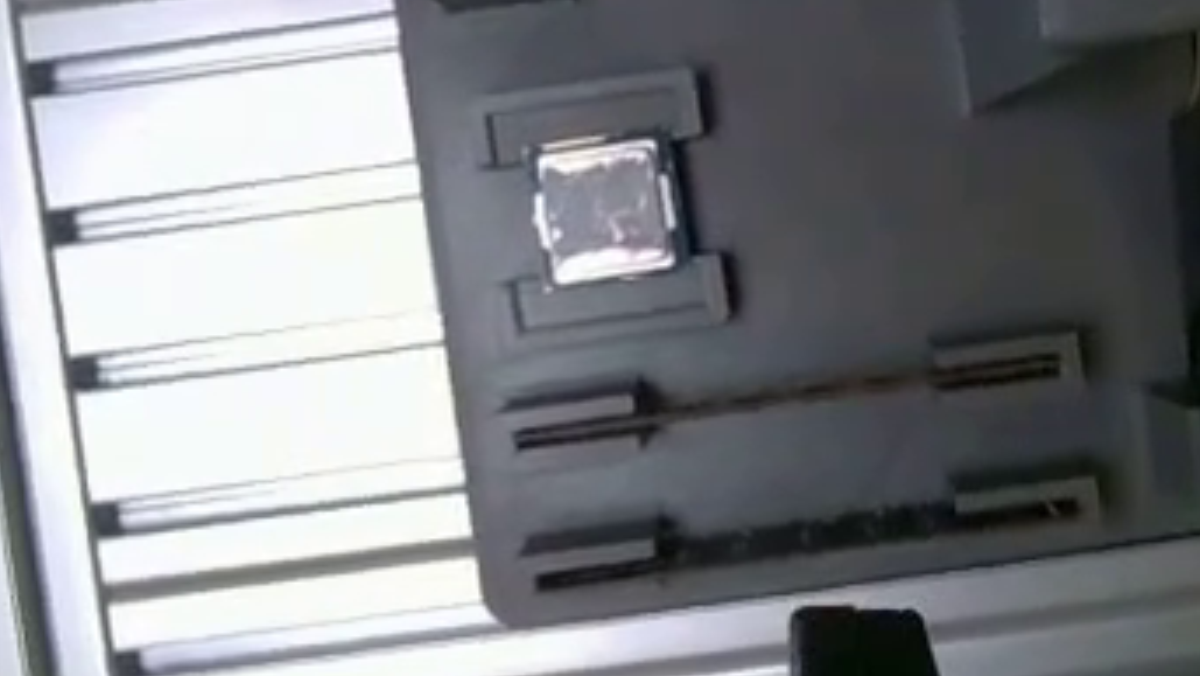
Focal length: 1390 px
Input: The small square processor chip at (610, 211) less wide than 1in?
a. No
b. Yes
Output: a
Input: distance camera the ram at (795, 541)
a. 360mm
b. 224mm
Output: a
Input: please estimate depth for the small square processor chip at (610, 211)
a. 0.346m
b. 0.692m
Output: a
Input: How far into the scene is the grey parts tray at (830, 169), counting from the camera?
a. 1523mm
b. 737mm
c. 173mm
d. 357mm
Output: d
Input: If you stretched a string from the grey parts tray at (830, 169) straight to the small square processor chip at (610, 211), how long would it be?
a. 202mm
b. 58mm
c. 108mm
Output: b
